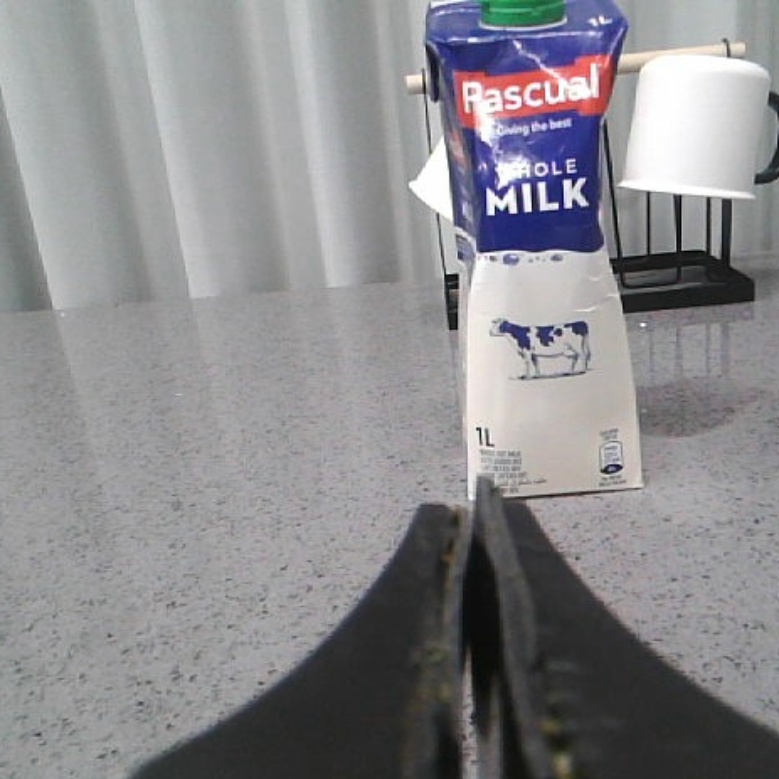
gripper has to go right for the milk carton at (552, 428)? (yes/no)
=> Yes.
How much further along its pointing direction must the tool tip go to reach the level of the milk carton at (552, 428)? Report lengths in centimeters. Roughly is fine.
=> About 21 centimeters.
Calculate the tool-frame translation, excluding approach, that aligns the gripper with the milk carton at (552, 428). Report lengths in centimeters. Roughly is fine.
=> 4 centimeters right and 7 centimeters down.
